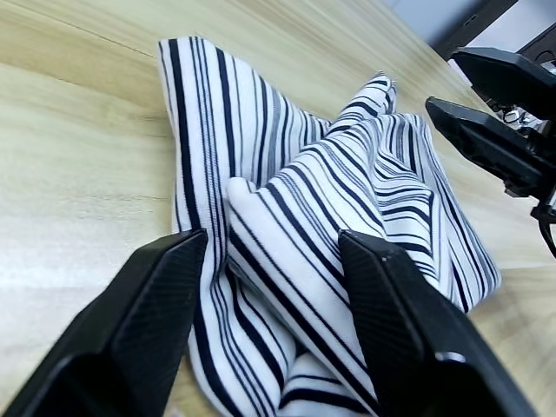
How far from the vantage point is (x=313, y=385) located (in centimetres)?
8.9

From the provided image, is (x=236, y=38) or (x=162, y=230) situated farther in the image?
(x=236, y=38)

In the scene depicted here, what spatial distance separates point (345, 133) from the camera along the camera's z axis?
143 millimetres

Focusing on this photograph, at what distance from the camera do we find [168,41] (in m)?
0.10

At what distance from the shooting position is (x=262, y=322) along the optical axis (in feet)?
0.31

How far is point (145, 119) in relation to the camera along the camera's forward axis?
11.9cm

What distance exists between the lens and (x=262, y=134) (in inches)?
4.58

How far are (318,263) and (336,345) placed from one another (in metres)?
0.03

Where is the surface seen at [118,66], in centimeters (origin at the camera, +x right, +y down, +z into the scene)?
(-7.6, -7.4, 12.4)

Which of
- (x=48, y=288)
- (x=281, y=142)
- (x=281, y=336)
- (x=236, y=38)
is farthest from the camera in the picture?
(x=236, y=38)

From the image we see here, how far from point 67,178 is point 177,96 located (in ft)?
0.16

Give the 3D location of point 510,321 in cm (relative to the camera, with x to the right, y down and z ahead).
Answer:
(21.7, 9.2, 24.6)

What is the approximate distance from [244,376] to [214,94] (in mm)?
102

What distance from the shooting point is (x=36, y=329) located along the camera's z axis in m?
0.07

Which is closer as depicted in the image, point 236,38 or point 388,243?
point 388,243

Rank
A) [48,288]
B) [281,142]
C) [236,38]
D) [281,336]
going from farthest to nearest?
1. [236,38]
2. [281,142]
3. [281,336]
4. [48,288]

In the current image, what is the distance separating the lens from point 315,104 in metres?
0.23

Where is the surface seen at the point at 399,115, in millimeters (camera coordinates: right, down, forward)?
(88, -80, 195)

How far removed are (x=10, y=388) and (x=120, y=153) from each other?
0.08 metres

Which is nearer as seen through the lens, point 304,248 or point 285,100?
point 304,248

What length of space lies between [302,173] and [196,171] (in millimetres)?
43

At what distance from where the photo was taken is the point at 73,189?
89 millimetres

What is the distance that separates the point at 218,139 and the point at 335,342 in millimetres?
86
